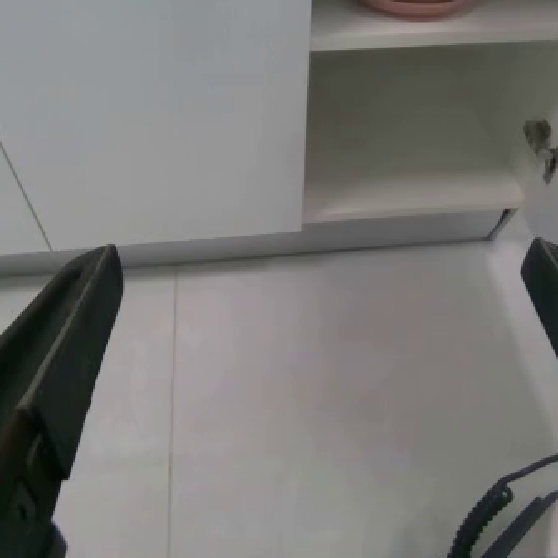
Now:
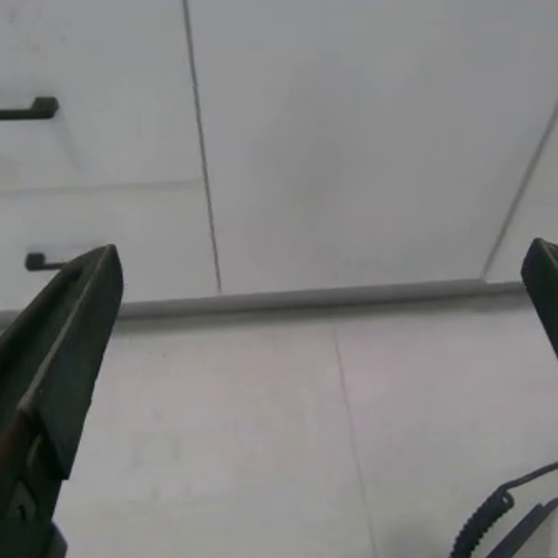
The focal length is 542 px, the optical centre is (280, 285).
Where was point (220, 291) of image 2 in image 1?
[50, 247]
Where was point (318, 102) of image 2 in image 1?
[72, 53]
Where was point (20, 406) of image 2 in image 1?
on the gripper
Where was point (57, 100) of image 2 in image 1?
out of view
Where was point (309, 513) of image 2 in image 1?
[118, 454]
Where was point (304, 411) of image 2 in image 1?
[133, 361]
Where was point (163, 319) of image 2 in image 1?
[15, 279]
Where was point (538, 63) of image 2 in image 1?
[281, 9]
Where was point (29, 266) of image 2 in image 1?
out of view
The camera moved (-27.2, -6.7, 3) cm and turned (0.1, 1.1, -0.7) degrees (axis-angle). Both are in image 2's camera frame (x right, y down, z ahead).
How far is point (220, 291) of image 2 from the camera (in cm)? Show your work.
Match in image 1: (50, 247)
Lens distortion: small
Without the rotation = (50, 247) rotated by (-0.1, -1.1, 0.7) degrees = (38, 245)
Parallax in x = 38 - 220 = -182 px
Pixels from centre = 38 - 280 = -242 px
Depth = (focal length · move right - pixels from centre · move ahead) / parallax = (542 · (-27.2) - (-242) · 3) / (-182) = (-14742.4 - (-726)) / (-182) = -14016.4 / (-182) = 77.0 cm
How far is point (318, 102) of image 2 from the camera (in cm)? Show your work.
Match in image 1: (72, 53)
Lens distortion: small
Without the rotation = (72, 53) rotated by (-0.1, -1.1, 0.7) degrees = (63, 50)
Parallax in x = 63 - 318 = -255 px
Pixels from centre = 63 - 280 = -217 px
Depth = (focal length · move right - pixels from centre · move ahead) / parallax = (542 · (-27.2) - (-217) · 3) / (-255) = (-14742.4 - (-651)) / (-255) = -14091.4 / (-255) = 55.3 cm
